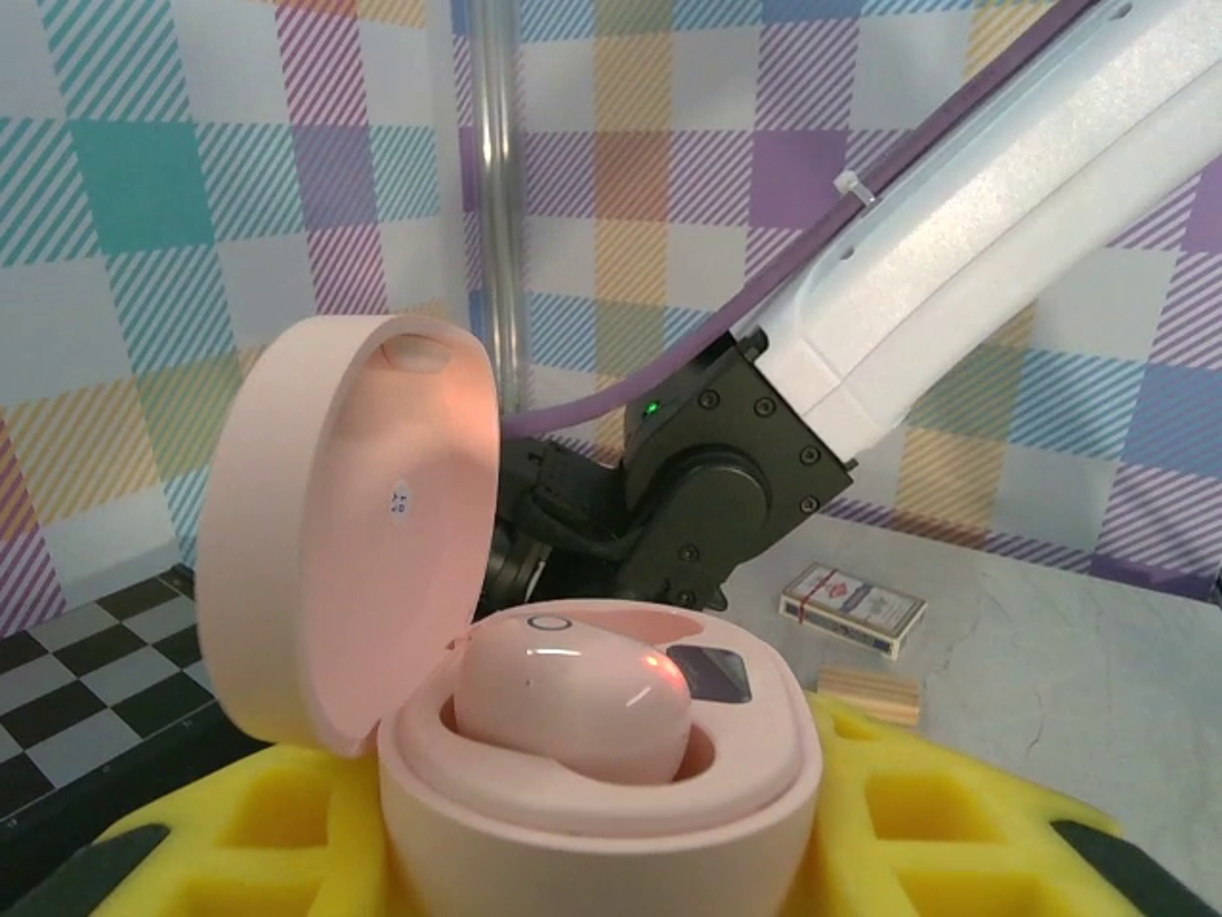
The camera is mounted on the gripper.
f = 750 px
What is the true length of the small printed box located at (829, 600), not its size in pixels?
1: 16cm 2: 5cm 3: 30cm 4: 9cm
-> 4
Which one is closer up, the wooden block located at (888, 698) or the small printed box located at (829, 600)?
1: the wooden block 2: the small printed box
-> 1
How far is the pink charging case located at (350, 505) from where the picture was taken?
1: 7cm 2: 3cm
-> 1
